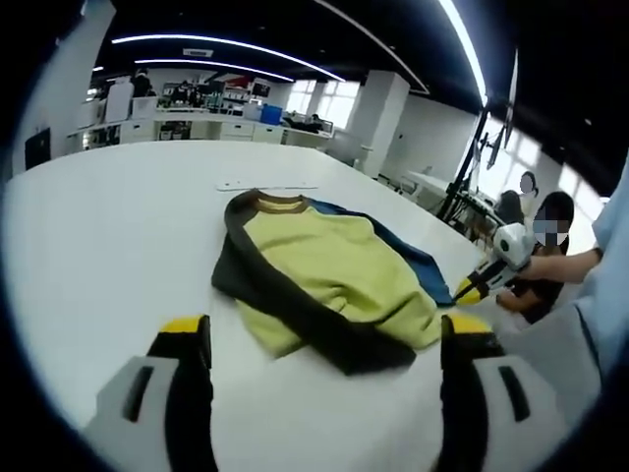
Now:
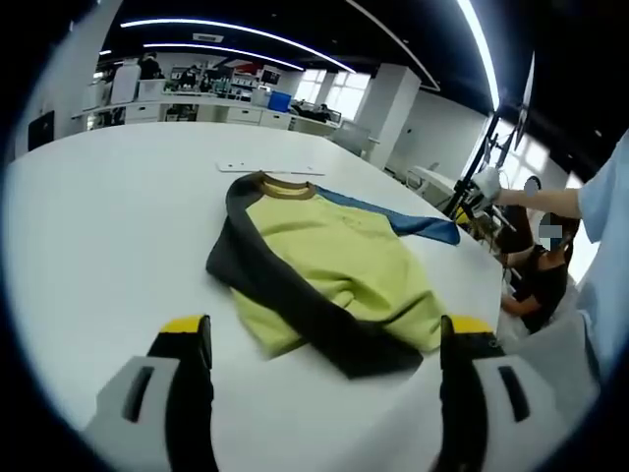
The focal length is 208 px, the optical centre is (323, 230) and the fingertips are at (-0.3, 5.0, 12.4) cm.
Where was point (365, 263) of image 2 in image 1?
[357, 269]
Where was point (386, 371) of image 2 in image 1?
[380, 367]
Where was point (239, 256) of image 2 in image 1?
[240, 270]
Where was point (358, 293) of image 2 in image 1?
[351, 298]
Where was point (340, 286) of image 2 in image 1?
[334, 292]
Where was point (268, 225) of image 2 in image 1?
[265, 240]
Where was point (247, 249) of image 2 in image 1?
[247, 263]
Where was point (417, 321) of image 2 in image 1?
[407, 319]
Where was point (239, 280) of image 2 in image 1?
[242, 292]
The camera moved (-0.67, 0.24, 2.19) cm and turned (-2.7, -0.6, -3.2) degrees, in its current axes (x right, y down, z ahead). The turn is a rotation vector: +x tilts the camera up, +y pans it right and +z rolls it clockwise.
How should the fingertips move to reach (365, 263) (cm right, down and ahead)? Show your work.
In image 1: (357, 269)
Lens distortion: small
With the camera's turn undone = (357, 269) rotated by (2.7, 0.6, 3.2) degrees = (357, 261)
Disparity in x = 357 - 365 = -8 px, too small to triangulate
Depth ≈ 26.9 cm
Right of the camera = (x - centre x) * depth / focal length = (365 - 323) * 26.9 / 208 = 5.4 cm
Down from the camera = (y - centre y) * depth / focal length = (263 - 230) * 26.9 / 208 = 4.3 cm
From the fingertips = (right, down, depth) - fingertips = (5.4, 4.3, 26.9) - (-0.3, 5.0, 12.4) = (5.7, -0.7, 14.5) cm
Would closing now pinch that exact spot? no
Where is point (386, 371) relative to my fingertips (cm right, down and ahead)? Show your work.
In image 1: (380, 367)
Lens distortion: too large to triangulate
Depth ≈ 16.1 cm
Right of the camera ≈ 6.1 cm
Down from the camera ≈ 13.8 cm
From the fingertips = (right, down, depth) - fingertips = (6.1, 13.8, 16.1) - (-0.3, 5.0, 12.4) = (6.4, 8.8, 3.7) cm
Would closing now pinch that exact spot? no
